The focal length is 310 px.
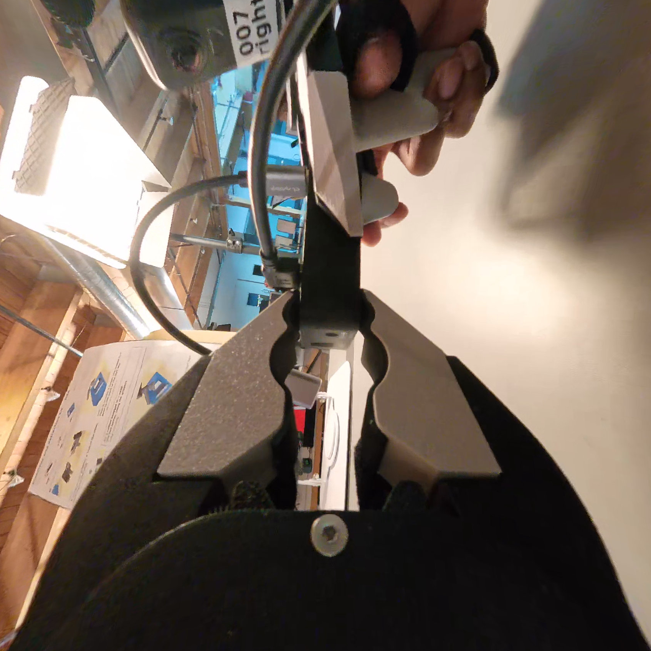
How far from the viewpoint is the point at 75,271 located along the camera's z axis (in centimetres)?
266.2

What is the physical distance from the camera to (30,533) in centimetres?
338.1

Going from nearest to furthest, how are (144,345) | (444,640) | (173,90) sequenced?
(444,640) → (173,90) → (144,345)

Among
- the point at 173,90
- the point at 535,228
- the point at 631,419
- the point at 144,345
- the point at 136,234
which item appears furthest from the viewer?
the point at 144,345

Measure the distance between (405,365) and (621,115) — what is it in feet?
0.46

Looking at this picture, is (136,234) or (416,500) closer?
(416,500)

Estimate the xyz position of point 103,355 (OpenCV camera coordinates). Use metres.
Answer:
(-0.437, 0.059, 0.617)

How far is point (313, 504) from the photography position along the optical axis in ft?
4.87

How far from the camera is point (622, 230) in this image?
0.12 meters

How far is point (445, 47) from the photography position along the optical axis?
0.566 ft

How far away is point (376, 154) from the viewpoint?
0.21m

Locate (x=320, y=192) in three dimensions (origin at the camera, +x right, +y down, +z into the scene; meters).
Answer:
(-0.001, -0.053, 0.123)

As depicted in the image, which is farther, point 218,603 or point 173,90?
point 173,90

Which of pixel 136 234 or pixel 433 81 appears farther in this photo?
pixel 136 234

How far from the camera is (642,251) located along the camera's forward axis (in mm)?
108

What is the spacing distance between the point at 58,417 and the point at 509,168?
84.5cm

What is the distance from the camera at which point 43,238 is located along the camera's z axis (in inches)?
89.55

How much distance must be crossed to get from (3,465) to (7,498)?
1.06m

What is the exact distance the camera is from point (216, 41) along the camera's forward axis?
17.8 centimetres

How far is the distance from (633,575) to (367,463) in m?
0.10

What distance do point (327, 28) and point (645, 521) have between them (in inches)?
8.19

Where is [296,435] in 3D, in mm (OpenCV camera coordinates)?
(-8, 31, 88)

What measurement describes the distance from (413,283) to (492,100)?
14.4 cm
